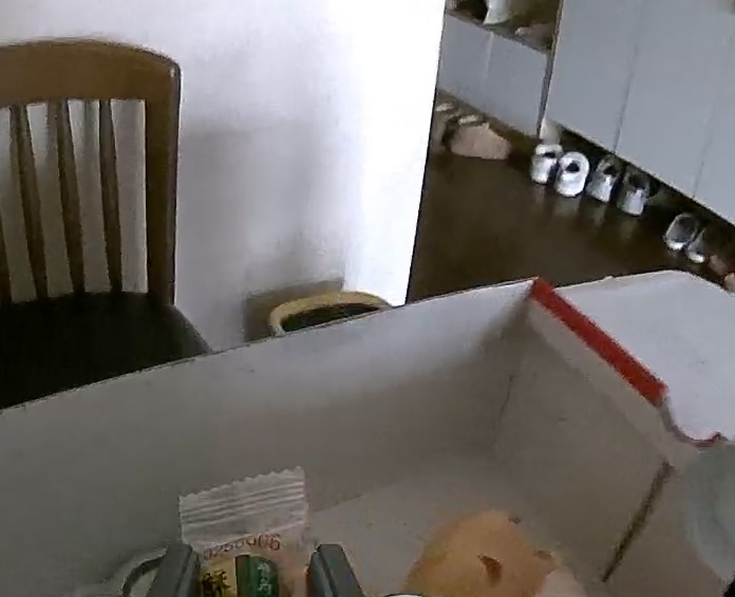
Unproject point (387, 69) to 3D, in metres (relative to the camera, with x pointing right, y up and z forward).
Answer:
(0.038, 0.370, 1.245)

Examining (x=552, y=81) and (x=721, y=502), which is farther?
(x=552, y=81)

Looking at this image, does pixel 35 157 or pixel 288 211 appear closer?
pixel 35 157

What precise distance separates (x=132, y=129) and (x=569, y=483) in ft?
2.60

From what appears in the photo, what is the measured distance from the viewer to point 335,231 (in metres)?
1.36

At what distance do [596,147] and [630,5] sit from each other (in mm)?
551

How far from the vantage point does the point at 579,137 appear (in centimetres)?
266.4

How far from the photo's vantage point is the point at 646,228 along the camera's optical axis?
2476mm

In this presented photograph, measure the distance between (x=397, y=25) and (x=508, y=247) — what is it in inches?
44.22

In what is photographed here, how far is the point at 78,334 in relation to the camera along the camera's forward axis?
983mm

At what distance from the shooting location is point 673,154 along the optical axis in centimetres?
226.4

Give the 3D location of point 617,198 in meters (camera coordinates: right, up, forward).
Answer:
(0.841, 0.343, 2.551)

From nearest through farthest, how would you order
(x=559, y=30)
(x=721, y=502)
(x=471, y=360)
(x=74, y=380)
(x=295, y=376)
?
(x=721, y=502) < (x=295, y=376) < (x=471, y=360) < (x=74, y=380) < (x=559, y=30)

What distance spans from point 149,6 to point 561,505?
0.86 m

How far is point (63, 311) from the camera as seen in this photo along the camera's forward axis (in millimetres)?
1019

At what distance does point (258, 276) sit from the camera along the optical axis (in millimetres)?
1317

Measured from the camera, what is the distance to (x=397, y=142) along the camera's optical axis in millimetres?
1339

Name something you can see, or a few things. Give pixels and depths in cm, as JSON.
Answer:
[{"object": "open box", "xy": [262, 399], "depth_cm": 30.5}]
